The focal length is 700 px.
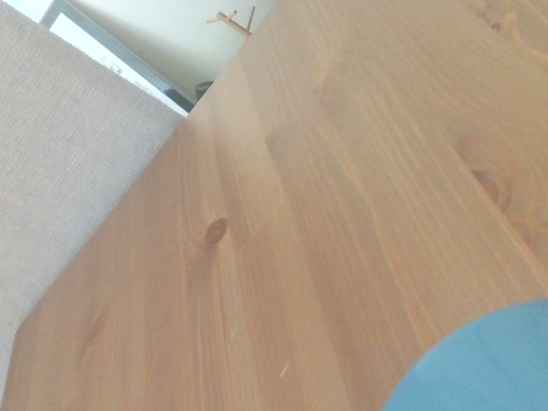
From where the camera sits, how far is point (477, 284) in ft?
0.857

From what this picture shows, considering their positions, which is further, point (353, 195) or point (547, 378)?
point (353, 195)

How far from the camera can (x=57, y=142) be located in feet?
2.036

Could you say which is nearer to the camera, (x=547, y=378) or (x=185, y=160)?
(x=547, y=378)

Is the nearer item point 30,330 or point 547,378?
point 547,378

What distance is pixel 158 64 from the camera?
207.4 cm

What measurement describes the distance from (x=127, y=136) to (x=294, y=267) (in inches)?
12.60

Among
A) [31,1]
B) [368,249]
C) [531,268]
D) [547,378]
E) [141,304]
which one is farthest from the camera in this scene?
[31,1]

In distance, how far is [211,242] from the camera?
0.447 meters

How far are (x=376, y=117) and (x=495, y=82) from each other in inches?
2.86

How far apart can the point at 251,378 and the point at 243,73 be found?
0.276 m

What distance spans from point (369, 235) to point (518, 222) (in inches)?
3.09

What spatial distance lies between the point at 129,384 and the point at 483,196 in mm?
263

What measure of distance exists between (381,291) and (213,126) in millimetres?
277

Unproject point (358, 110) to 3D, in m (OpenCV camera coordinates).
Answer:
(0.046, -0.052, 0.383)

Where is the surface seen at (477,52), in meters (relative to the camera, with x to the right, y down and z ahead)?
(0.093, -0.070, 0.325)

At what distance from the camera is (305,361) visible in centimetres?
31.6

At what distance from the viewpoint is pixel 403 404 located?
0.154 metres

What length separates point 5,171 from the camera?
2.049ft

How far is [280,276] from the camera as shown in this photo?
1.199 feet

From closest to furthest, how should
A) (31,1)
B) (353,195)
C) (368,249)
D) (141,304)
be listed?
(368,249), (353,195), (141,304), (31,1)

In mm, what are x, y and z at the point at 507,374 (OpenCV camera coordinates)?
(45, 33, 139)

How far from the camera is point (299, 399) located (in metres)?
0.307
